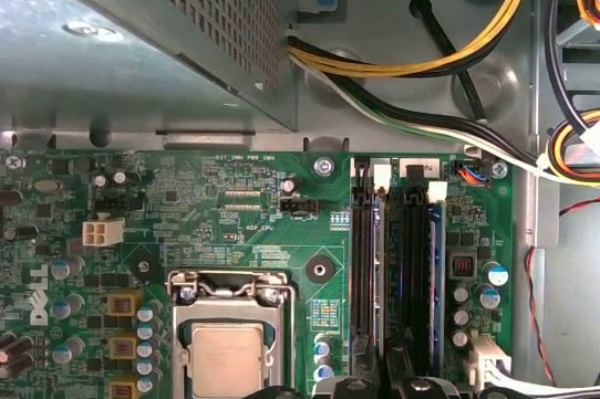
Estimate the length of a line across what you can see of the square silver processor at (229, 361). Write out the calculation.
Physical span: about 3.0 cm
Opposite edges: (189, 361), (262, 361)
Span in pixels = 262 - 189 = 73 px
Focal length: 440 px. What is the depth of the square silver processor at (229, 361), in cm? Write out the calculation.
Distance = focal length * physical span / span in pixels = 440 * 3.0 / 73 = 18.1 cm
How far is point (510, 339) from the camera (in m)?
0.18
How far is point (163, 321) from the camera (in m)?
0.18
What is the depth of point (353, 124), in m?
0.19
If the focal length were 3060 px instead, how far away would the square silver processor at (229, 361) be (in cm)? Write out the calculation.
Distance = focal length * physical span / span in pixels = 3060 * 3.0 / 73 = 125.8 cm
